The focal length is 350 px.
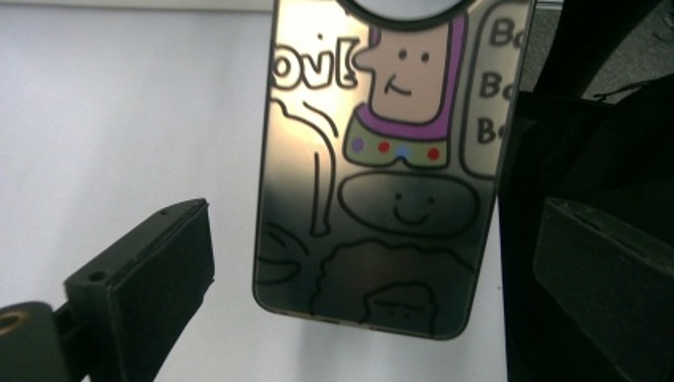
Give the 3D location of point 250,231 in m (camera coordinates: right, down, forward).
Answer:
(-0.047, 0.022, 0.188)

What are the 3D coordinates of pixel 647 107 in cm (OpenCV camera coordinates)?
(22.7, -6.0, 24.8)

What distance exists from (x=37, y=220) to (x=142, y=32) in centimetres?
14.3

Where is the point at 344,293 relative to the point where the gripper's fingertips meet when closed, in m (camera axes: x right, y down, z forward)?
(-0.008, 0.029, 0.007)

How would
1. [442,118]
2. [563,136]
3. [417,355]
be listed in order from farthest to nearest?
[563,136] → [417,355] → [442,118]

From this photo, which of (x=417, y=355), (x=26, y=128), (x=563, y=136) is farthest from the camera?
(x=563, y=136)

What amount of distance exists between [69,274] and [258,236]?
142 millimetres

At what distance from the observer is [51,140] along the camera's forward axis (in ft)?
0.704

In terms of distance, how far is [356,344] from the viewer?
0.165 m

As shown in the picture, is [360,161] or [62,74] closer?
[360,161]

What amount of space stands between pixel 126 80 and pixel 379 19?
201 millimetres

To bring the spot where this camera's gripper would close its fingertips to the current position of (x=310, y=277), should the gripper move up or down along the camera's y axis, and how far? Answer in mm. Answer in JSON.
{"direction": "down", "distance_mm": 23}

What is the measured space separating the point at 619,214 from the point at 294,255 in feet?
0.662

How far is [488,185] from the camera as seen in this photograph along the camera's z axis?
0.353 ft

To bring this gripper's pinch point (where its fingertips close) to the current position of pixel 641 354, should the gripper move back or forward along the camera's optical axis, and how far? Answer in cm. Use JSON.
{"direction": "back", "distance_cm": 5.1}

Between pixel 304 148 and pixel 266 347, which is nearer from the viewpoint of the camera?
pixel 304 148

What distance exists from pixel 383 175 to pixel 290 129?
3.4 cm

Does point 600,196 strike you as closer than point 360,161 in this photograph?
No

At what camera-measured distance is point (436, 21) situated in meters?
0.101

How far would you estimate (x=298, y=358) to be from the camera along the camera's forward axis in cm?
16.4

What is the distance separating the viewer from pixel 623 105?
10.54 inches

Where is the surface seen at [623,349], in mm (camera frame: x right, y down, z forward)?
(55, 30, 65)

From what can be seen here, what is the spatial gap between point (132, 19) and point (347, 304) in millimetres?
259

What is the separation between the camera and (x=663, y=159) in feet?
0.695

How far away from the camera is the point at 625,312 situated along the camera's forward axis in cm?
6.5

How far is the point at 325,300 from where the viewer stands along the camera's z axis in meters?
0.120

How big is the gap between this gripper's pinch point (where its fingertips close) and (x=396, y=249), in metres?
0.016
